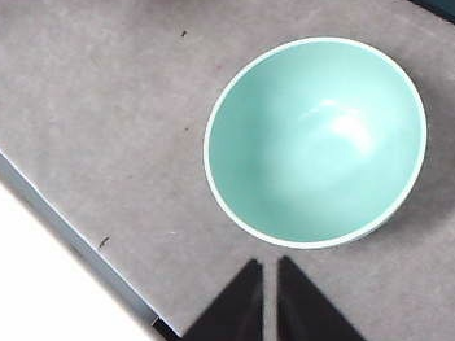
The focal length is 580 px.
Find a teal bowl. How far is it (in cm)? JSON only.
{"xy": [315, 132], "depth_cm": 36.5}
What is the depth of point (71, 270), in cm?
38.3
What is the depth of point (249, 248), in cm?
35.7
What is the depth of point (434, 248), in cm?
32.5
